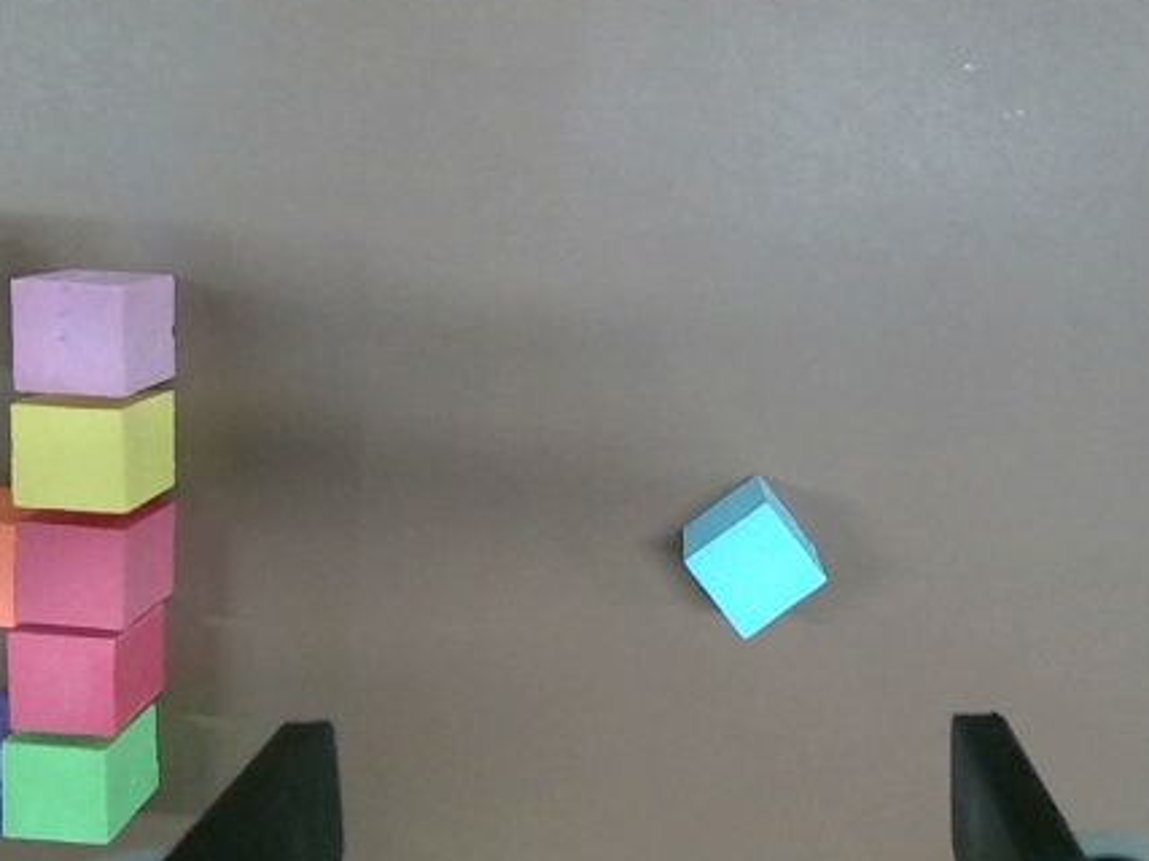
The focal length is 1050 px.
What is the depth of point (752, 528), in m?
0.582
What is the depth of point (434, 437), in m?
0.632
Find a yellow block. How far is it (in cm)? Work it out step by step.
Pixel: (84, 453)
Edges: (92, 399), (92, 512)
Apparent size = 512 - 399 = 113 px
True size ≈ 6.3 cm
Distance = focal length × true size / apparent size = 1050 × 6.3 / 113 = 58.5 cm
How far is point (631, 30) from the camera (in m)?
0.600
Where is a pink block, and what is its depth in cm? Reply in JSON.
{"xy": [79, 682], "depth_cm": 58.6}
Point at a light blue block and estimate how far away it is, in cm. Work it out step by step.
Pixel: (754, 563)
Edges: (714, 507), (788, 606)
Apparent size = √((788 - 714)² + (606 - 507)²) = 124 px
True size ≈ 7.2 cm
Distance = focal length × true size / apparent size = 1050 × 7.2 / 124 = 61.0 cm
